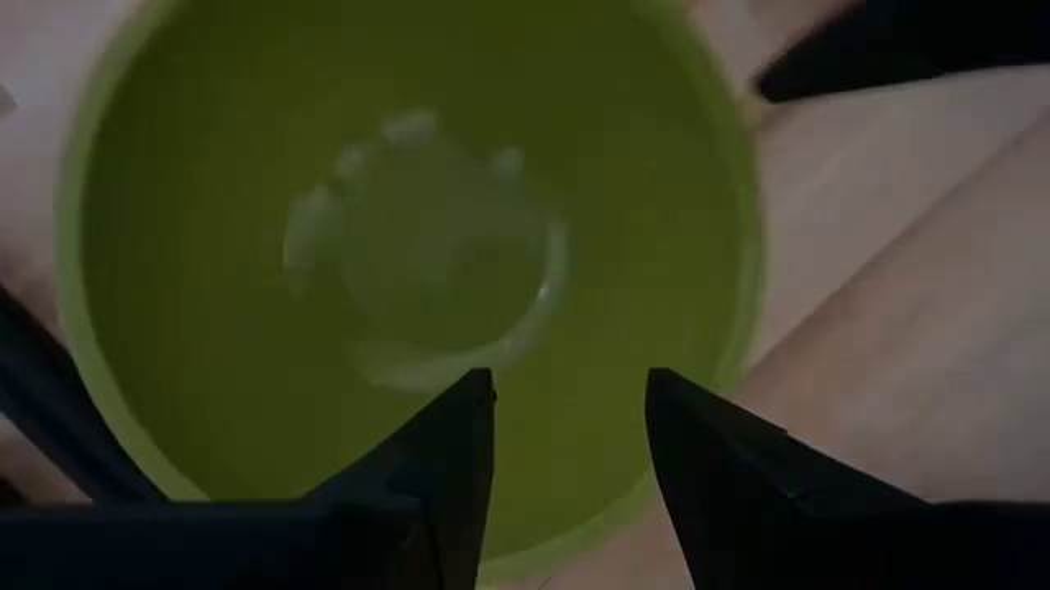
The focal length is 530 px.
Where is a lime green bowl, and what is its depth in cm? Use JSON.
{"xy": [399, 190], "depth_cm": 21.5}
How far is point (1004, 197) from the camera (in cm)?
24.4
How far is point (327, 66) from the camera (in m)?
0.182
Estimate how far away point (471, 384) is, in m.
0.093
